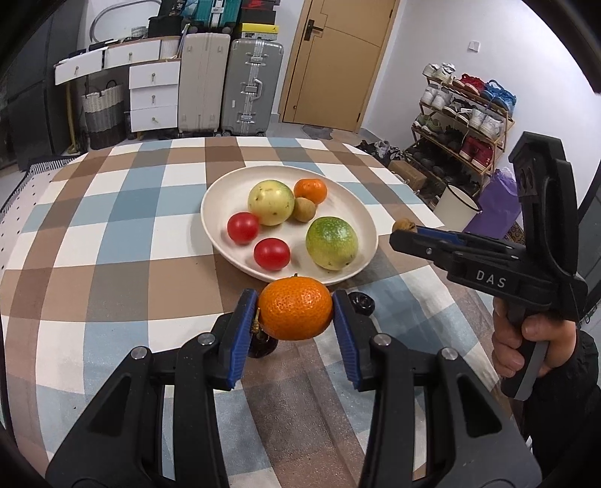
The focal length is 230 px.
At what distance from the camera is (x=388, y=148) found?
1739 millimetres

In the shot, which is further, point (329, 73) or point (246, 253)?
point (329, 73)

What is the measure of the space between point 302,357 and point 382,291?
115mm

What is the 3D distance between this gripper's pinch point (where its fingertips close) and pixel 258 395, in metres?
0.082

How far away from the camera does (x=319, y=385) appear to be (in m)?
0.147

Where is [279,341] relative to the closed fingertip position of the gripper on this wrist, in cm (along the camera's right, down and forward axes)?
(-1.1, 4.9, 3.8)

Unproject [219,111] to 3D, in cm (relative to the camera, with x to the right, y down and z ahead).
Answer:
(-49.9, -83.4, 133.9)

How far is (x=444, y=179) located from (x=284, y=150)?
1.325 m

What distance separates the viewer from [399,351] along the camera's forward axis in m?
0.067

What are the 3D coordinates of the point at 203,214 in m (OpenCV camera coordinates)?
(-0.088, -0.020, 0.214)

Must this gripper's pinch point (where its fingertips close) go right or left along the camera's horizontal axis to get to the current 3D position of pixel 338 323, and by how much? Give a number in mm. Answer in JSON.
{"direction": "right", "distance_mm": 21}

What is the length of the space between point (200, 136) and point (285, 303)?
63.81 inches

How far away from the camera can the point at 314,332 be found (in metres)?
0.104

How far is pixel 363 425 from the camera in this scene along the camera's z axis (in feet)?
0.410

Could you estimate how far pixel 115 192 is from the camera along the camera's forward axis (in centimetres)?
24.7

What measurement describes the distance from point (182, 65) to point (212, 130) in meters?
0.527

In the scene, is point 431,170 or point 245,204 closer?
point 245,204

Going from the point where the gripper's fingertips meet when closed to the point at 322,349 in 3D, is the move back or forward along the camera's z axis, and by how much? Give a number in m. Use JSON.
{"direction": "forward", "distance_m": 0.040}

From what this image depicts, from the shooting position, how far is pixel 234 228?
0.213 m

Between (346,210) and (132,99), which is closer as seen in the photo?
(346,210)

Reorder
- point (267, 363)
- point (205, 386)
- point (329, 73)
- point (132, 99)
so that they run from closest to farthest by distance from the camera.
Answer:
point (205, 386), point (267, 363), point (132, 99), point (329, 73)

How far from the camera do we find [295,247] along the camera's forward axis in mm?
244

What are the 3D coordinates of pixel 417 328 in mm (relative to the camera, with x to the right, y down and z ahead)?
(126, 96, 199)

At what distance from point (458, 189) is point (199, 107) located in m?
1.709

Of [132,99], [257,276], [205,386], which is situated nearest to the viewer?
[205,386]

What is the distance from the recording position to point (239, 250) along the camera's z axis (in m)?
0.221

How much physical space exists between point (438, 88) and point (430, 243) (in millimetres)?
1676
